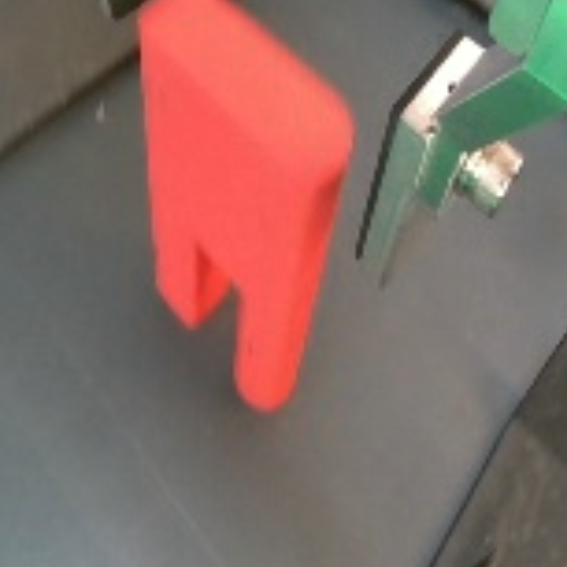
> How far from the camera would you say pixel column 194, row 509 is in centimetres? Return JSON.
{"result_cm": 20.1}
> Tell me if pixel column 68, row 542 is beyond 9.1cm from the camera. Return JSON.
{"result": true}
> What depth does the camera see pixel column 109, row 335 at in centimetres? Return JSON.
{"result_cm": 22.2}
